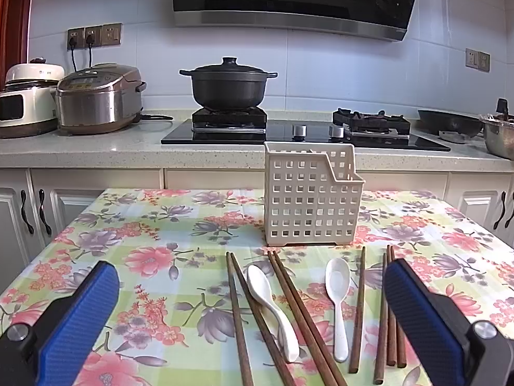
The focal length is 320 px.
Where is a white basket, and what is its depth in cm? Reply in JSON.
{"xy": [312, 184], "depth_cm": 45.9}
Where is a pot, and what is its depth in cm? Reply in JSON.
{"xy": [226, 85], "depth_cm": 87.7}
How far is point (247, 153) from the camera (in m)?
0.70
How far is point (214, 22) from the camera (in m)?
1.09
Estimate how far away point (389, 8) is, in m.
1.03
